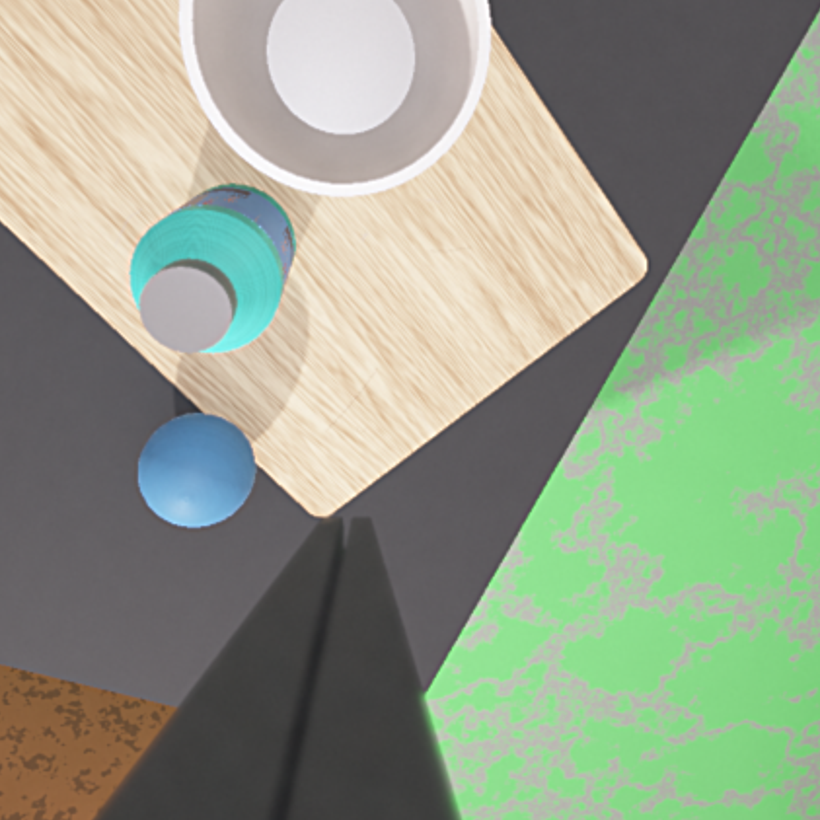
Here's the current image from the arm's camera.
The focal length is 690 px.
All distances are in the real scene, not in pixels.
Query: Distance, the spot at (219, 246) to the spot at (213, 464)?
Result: 12 centimetres
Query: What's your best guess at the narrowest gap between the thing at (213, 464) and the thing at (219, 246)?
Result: 6 centimetres
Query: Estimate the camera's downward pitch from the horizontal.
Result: 65°
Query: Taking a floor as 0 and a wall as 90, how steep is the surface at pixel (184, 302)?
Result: 0°
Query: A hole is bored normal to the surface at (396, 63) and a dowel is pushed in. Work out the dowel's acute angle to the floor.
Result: 90°
